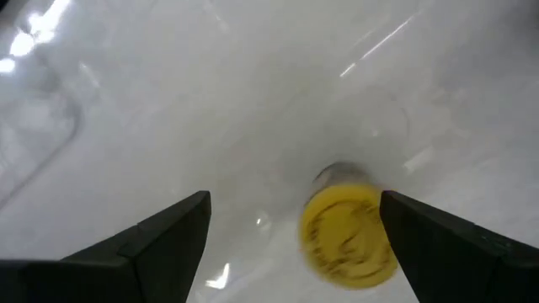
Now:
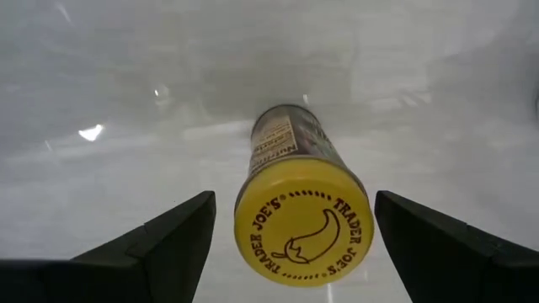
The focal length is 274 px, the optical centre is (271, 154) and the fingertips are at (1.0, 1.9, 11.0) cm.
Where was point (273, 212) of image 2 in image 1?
[321, 225]
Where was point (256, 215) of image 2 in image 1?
[311, 232]
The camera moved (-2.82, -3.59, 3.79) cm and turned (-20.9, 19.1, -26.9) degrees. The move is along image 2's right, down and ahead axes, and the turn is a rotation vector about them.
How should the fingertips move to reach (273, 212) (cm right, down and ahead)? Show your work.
Match in image 1: (321, 225)
Lens distortion: small
With the camera's turn undone = (321, 225) rotated by (20.9, -19.1, 26.9) degrees = (217, 119)
Shift in y = 119 − 212 = -93 px
Pixels from centre = 119 − 154 = -35 px
Depth = (focal length × move down − pixels from centre × move ahead) / shift = (274 × (-3.59) − (-35) × 3.79) / (-93) = (-983.66 − (-132.65)) / (-93) = -851.01 / (-93) = 9.2 cm
Right of the camera = (x − centre x) × depth / focal length = (273 − 271) × 9.2 / 274 = 0.1 cm
Down from the camera = (y − centre y) × depth / focal length = (212 − 154) × 9.2 / 274 = 1.9 cm
Offset = (right, down, depth) − fingertips = (0.1, 1.9, 9.2) − (1.0, 1.9, 11.0) = (-0.9, 0.0, -1.8) cm
Would closing now pinch that exact spot? yes
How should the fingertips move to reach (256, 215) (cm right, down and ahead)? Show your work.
Match in image 1: (311, 232)
Lens distortion: small
With the camera's turn undone = (311, 232) rotated by (20.9, -19.1, 26.9) degrees = (205, 121)
Shift in y = 121 − 215 = -94 px
Pixels from centre = 121 − 154 = -33 px
Depth = (focal length × move down − pixels from centre × move ahead) / shift = (274 × (-3.59) − (-33) × 3.79) / (-94) = (-983.66 − (-125.07)) / (-94) = -858.59 / (-94) = 9.1 cm
Right of the camera = (x − centre x) × depth / focal length = (256 − 271) × 9.1 / 274 = -0.5 cm
Down from the camera = (y − centre y) × depth / focal length = (215 − 154) × 9.1 / 274 = 2.0 cm
Offset = (right, down, depth) − fingertips = (-0.5, 2.0, 9.1) − (1.0, 1.9, 11.0) = (-1.5, 0.1, -1.9) cm
Would closing now pinch that exact spot? yes
